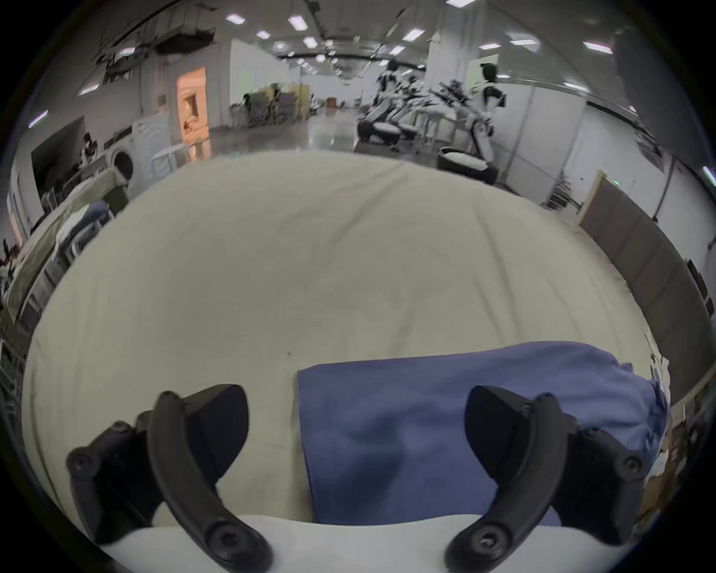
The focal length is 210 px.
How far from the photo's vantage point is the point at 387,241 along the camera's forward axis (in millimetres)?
287

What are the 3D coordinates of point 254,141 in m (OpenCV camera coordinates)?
(-1.975, -2.798, 3.105)

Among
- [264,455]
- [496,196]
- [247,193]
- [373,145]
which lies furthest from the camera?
[373,145]

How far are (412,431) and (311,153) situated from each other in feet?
2.44

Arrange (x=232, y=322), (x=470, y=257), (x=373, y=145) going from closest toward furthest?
(x=232, y=322)
(x=470, y=257)
(x=373, y=145)

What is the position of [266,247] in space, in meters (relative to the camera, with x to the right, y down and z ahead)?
(-0.117, -0.051, 0.251)

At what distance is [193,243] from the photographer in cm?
24.6

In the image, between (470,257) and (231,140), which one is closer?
(470,257)

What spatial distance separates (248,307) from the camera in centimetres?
18.8

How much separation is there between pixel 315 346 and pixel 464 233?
318 mm

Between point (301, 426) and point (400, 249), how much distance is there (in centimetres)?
23.3

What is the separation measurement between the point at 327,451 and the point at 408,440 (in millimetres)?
57

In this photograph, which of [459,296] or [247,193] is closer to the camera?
[459,296]

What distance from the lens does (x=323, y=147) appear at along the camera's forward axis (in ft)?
8.91

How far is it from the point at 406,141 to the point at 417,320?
4661mm

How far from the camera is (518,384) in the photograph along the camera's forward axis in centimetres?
15.4

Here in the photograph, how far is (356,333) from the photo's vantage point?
0.18 meters

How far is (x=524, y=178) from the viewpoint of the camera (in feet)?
7.01

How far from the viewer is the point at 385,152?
106.29 inches

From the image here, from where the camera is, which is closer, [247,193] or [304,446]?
[304,446]

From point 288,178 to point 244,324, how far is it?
0.38 m

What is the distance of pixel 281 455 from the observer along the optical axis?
107 millimetres

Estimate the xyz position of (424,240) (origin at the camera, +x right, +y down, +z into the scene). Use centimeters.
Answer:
(10.0, -7.1, 30.3)
